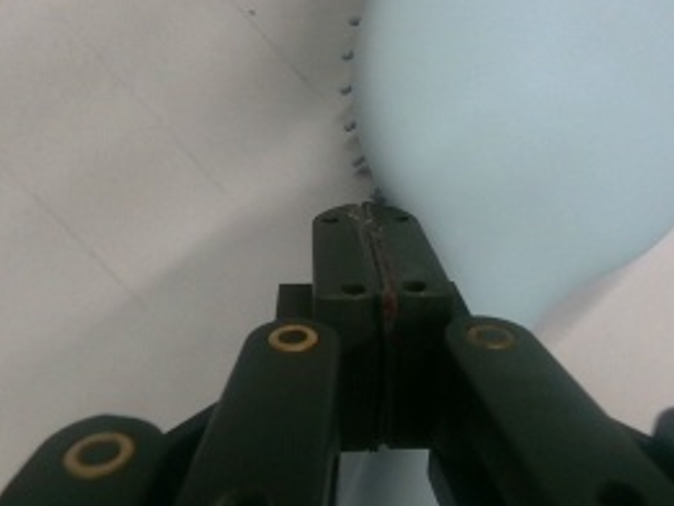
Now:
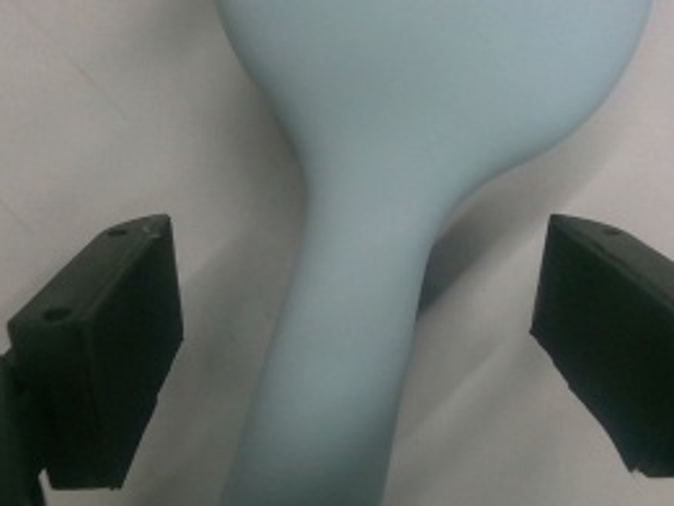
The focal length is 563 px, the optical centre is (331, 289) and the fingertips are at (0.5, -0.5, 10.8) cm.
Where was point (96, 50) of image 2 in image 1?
[204, 134]
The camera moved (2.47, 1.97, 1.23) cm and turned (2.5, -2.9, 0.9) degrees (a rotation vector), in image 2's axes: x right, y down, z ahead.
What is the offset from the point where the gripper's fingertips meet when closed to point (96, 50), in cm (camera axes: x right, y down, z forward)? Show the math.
Match in image 1: (204, 134)
Lens distortion: small
Without the rotation = (204, 134) rotated by (-2.5, 2.9, -0.9) degrees = (233, 163)
Shift in x = 233 - 96 = 137 px
Pixels from centre = 233 - 331 = -98 px
Depth = (focal length · move right - pixels from centre · move ahead) / shift = (563 · 2.47 - (-98) · 1.23) / 137 = (1390.61 - (-120.54)) / 137 = 1511.15 / 137 = 11.0 cm
Right of the camera = (x - centre x) · depth / focal length = (96 - 331) · 11.0 / 563 = -4.6 cm
Down from the camera = (y - centre y) · depth / focal length = (50 - 289) · 11.0 / 563 = -4.7 cm
From the fingertips = (right, down, depth) - fingertips = (-4.6, -4.7, 11.0) - (0.5, -0.5, 10.8) = (-5.1, -4.2, 0.2) cm
Between the fingers? no
